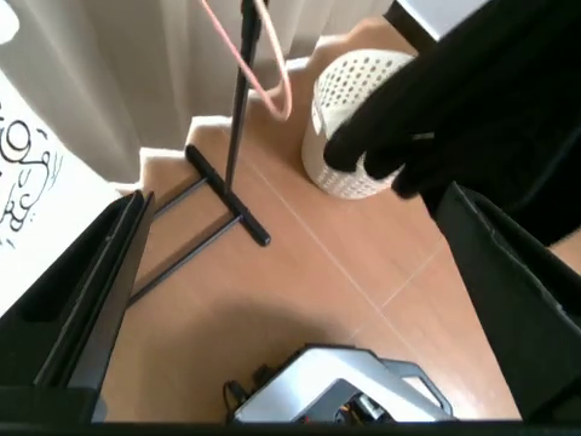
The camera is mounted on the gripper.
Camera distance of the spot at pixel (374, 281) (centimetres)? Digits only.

128.9

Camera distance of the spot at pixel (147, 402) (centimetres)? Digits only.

106.8

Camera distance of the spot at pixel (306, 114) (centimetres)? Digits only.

141.4

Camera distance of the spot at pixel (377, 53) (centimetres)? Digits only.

114.8

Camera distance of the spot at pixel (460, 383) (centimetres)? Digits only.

124.5

